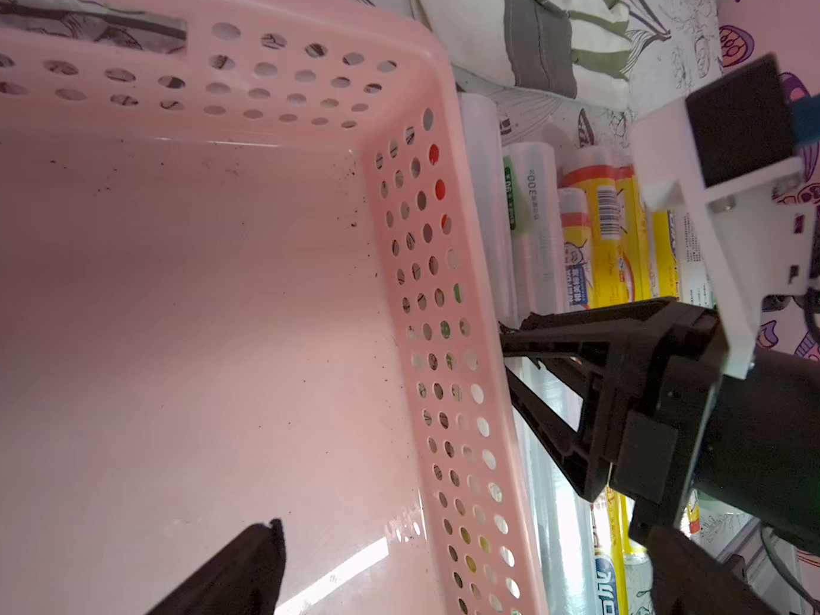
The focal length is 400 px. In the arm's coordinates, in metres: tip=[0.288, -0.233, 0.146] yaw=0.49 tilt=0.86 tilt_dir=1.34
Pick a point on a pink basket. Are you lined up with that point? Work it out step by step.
Pink basket: pixel (207, 331)
Spot straight below the gripper: (307, 463)
Offset right in the image ≈ -0.046 m
Offset up in the image ≈ 0.058 m
Image right, in the arm's axes = (cos(yaw), sin(yaw)) = (cos(0.49), sin(0.49)) = (0.882, 0.471)
Image up, in the arm's axes = (-sin(yaw), cos(yaw)) = (-0.471, 0.882)
Move = offset right × image right + offset up × image up = -0.046 × (0.882, 0.471) + 0.058 × (-0.471, 0.882) = (-0.068, 0.029) m
Target = tip + move = (0.288, -0.233) + (-0.068, 0.029) = (0.220, -0.204) m
Length of the move = √((-0.068)² + 0.029²) = 0.074 m
Lined up (within 0.02 m)? 0.074 ≥ 0.02, so no
